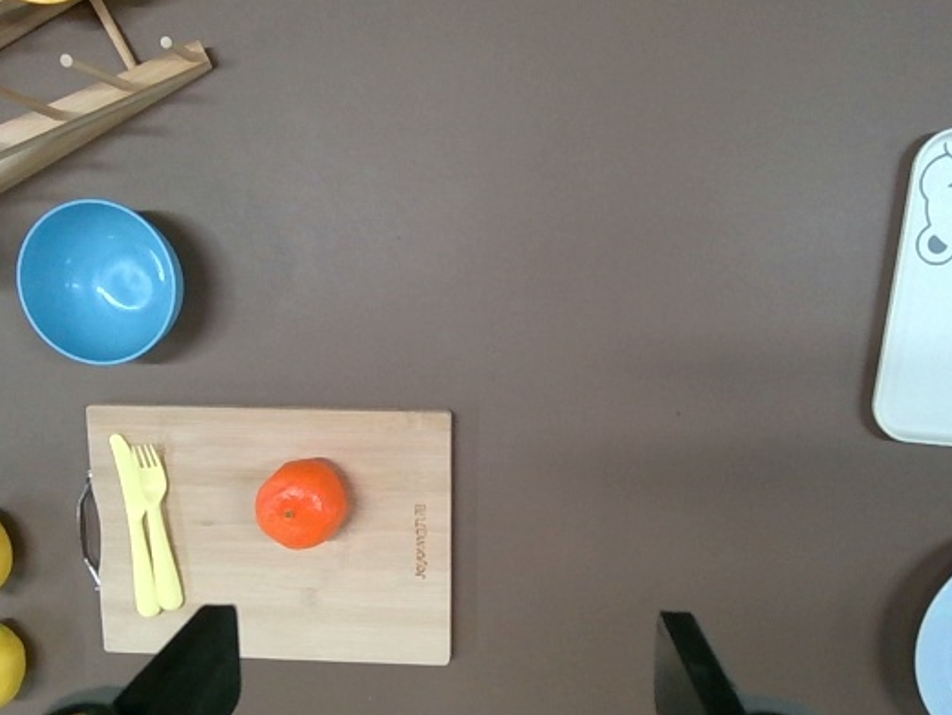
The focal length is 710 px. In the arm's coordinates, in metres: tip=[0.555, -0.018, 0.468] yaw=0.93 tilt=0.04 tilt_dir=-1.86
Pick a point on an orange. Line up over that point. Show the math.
Orange: pixel (302, 501)
Where the gripper would land: (502, 398)
Error right in the image ~ -0.165 m
Error up in the image ~ -0.075 m
Image right, in the arm's axes = (cos(yaw), sin(yaw)) = (cos(0.93), sin(0.93)) = (0.598, 0.802)
Image up, in the arm's axes = (-sin(yaw), cos(yaw)) = (-0.802, 0.598)
Move = error right * image right + error up * image up = -0.165 * (0.598, 0.802) + (-0.075) * (-0.802, 0.598) = (-0.039, -0.177) m
New position = tip + move = (0.555, -0.018) + (-0.039, -0.177) = (0.516, -0.195) m
Length of the move = sqrt((-0.039)**2 + (-0.177)**2) = 0.181 m
Lined up already (within 0.02 m)? 0.181 >= 0.02, so no
